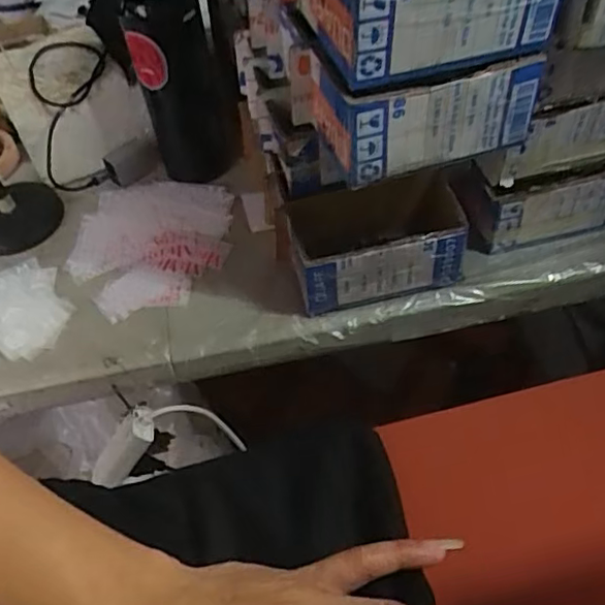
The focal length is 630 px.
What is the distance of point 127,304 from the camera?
0.637m

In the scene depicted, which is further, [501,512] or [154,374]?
[154,374]

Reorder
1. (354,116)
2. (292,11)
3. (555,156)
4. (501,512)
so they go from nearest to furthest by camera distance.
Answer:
(501,512), (354,116), (292,11), (555,156)

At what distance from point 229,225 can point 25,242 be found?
0.241 meters

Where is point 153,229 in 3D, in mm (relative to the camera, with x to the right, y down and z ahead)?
(-166, -81, 697)

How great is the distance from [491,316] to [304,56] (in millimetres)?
311

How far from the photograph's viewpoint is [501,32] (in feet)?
1.365

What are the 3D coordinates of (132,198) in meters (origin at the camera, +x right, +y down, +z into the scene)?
(-0.202, -0.124, 0.744)

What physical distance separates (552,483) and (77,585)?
0.824ft

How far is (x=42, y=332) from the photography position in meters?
0.620

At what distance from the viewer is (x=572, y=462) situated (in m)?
0.358

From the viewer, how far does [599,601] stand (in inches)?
12.34

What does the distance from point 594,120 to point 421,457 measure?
1.194 ft

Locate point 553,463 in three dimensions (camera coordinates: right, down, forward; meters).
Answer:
(0.144, 0.092, 0.357)

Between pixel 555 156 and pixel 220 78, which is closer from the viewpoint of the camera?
pixel 555 156

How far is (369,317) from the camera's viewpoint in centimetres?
60.7

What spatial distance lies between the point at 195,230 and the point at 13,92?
0.270m

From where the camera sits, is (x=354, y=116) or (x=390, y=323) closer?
(x=354, y=116)

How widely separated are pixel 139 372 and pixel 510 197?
15.28 inches

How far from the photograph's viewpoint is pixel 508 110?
463 millimetres

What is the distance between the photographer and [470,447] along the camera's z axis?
1.196 ft

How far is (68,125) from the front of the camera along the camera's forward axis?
2.383 feet

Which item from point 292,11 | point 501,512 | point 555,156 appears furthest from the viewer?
point 555,156
